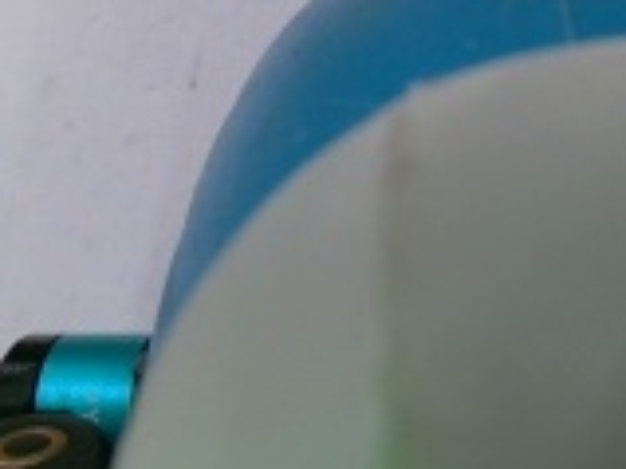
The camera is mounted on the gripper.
<question>Distance of the spot at pixel (61, 191) from camera < 20 cm?
a: Yes b: No</question>
<answer>b</answer>
<question>Find the distance between the spot at pixel (37, 214) and the camera.
a: 51 cm b: 92 cm c: 28 cm</question>
<answer>c</answer>
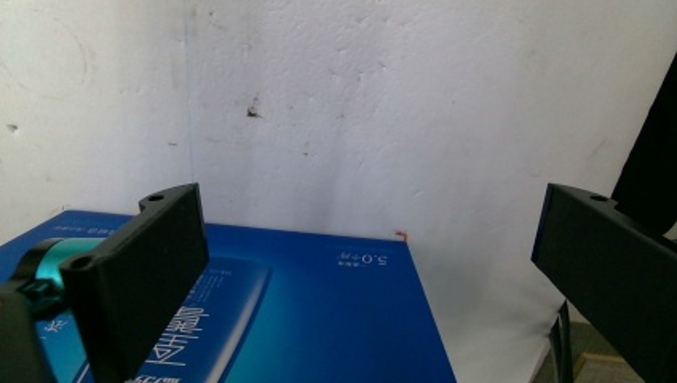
<question>Distance of the spot at pixel (251, 241) from camera < 53 cm?
a: No b: Yes</question>
<answer>b</answer>
<question>Find the distance between the spot at pixel (213, 189) and the camera.
a: 107 cm b: 24 cm c: 50 cm</question>
<answer>b</answer>
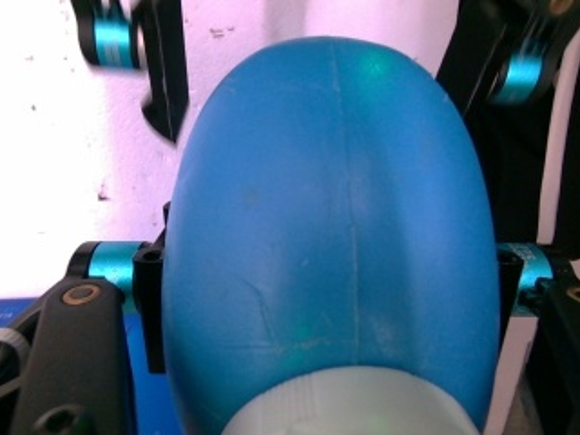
<question>Distance of the spot at pixel (252, 367) from camera < 8.2 cm?
a: No b: Yes</question>
<answer>b</answer>
<question>Find the distance between the spot at pixel (87, 176) and the camera.
a: 13 cm b: 131 cm c: 28 cm d: 60 cm</question>
<answer>c</answer>
